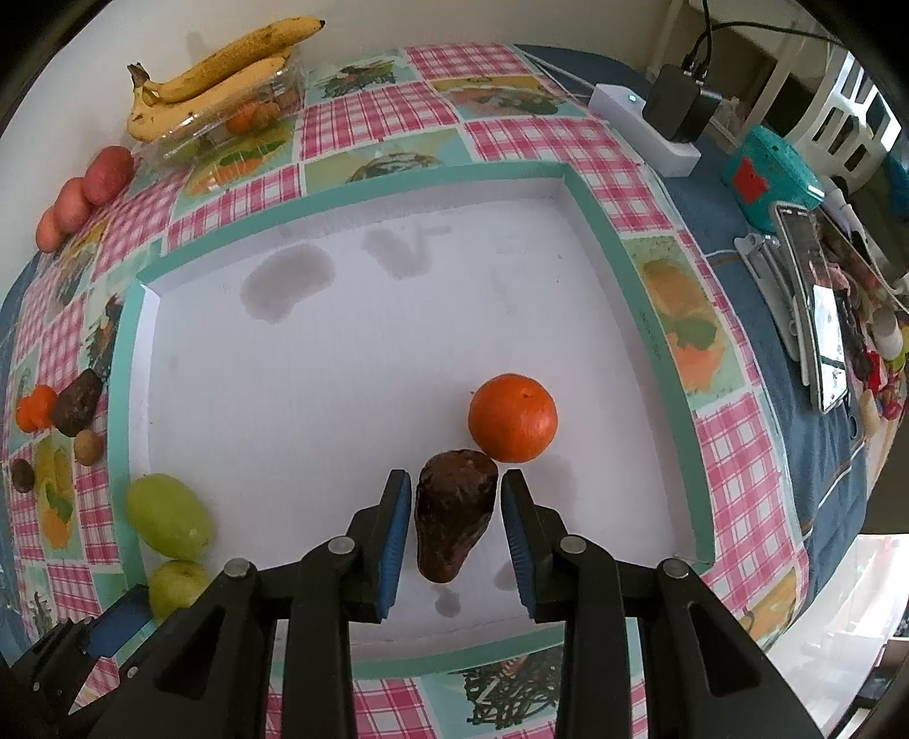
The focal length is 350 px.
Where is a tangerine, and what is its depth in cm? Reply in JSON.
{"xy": [512, 419], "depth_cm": 12.6}
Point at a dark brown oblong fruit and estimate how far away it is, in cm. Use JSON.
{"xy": [455, 488], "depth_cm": 11.6}
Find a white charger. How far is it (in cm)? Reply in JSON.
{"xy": [674, 162], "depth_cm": 19.7}
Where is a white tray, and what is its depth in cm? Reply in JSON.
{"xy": [430, 283], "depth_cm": 17.4}
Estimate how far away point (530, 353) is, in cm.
16.4
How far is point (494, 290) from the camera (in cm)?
17.3
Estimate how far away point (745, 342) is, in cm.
17.2
